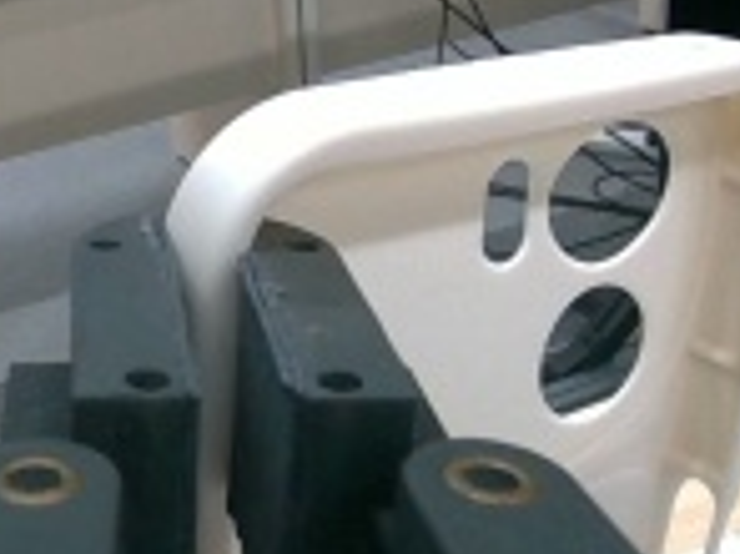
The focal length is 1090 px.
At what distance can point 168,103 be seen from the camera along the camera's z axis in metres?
1.654

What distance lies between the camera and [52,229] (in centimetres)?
205.8

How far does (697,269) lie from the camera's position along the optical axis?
7.14 inches

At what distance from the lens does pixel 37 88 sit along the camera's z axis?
60.25 inches

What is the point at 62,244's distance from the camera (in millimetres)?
2007

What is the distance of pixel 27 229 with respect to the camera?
2.060 meters

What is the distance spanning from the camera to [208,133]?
2.092 m
